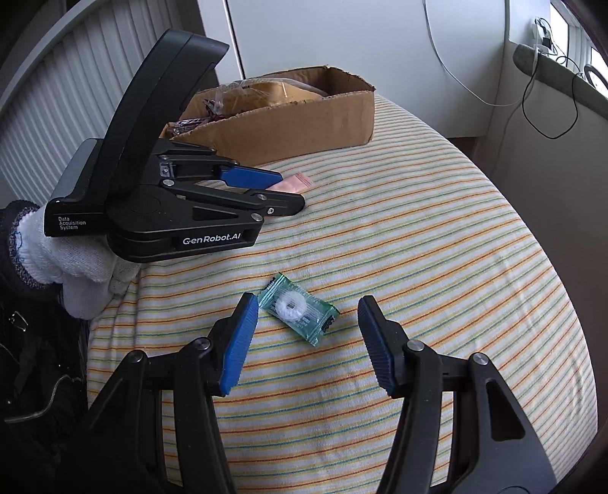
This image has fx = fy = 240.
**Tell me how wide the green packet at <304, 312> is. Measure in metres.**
about 0.022 metres

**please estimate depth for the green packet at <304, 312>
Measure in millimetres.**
about 129 millimetres

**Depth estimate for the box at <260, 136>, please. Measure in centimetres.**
about 19.3 centimetres

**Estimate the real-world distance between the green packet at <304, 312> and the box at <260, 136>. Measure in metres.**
about 0.155 metres

